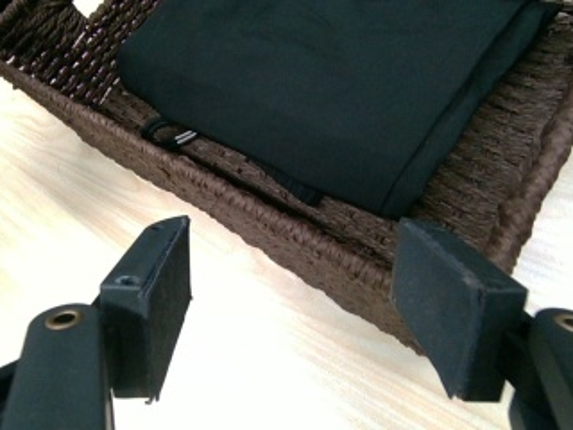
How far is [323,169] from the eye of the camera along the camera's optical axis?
0.247 m

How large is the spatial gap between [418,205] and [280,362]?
13.7 centimetres

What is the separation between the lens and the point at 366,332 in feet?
0.802

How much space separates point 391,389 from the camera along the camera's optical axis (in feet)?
0.750

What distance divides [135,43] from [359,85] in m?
0.213

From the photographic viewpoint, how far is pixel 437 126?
0.226 m

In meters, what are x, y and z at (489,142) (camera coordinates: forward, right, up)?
(0.271, 0.135, 0.048)

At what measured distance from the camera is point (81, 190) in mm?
353

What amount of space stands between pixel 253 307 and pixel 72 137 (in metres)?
0.275

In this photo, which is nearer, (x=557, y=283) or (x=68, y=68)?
(x=557, y=283)

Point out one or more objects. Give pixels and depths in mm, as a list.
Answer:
- basket wall (278, 219): 155 mm
- cloth (323, 81): 267 mm

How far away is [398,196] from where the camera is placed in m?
0.227

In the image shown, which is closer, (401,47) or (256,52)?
(401,47)

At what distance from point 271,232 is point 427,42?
17.9cm

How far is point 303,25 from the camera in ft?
0.993

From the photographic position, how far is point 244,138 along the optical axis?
0.274 m

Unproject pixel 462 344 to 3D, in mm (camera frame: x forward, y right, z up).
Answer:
(74, 32, -24)
